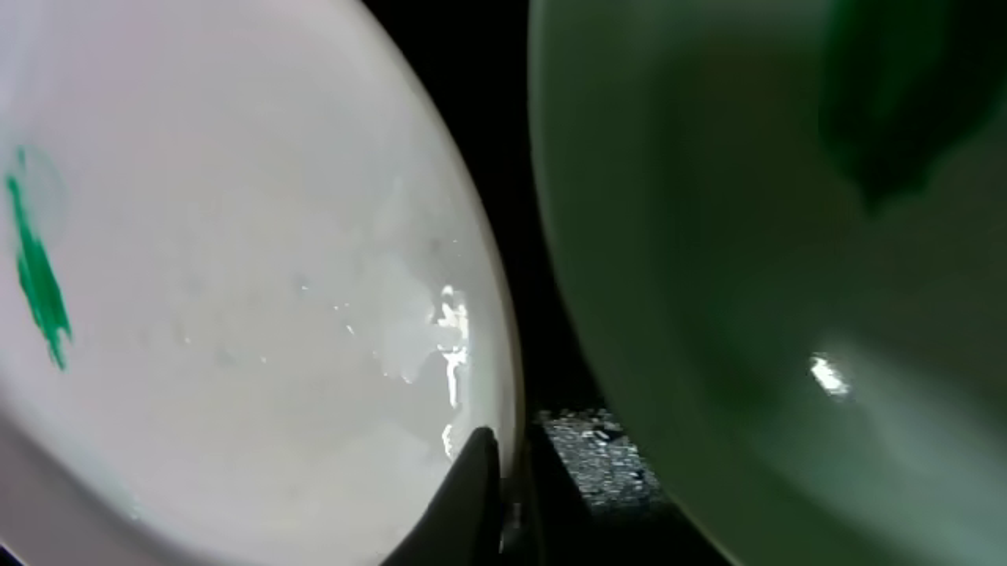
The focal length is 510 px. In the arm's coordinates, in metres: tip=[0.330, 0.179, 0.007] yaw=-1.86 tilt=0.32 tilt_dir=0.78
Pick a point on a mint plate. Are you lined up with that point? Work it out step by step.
Mint plate: at (741, 236)
Spot straight below the gripper: (507, 448)
Gap right in the picture: about 0.037 m
Gap up in the picture: about 0.045 m
Picture right, in the arm's axes = (cos(yaw), sin(yaw)) = (cos(-1.86), sin(-1.86)) = (-0.285, -0.958)
Picture up, in the arm's axes = (-sin(yaw), cos(yaw)) = (0.958, -0.285)
Move = gap right * picture right + gap up * picture up = 0.037 * (-0.285, -0.958) + 0.045 * (0.958, -0.285) = (0.033, -0.048) m
Target = tip + move = (0.330, 0.179) + (0.033, -0.048) = (0.363, 0.131) m
Length of the move = sqrt(0.033^2 + (-0.048)^2) = 0.058 m
Lined up (within 0.02 m)? 0.058 >= 0.02, so no
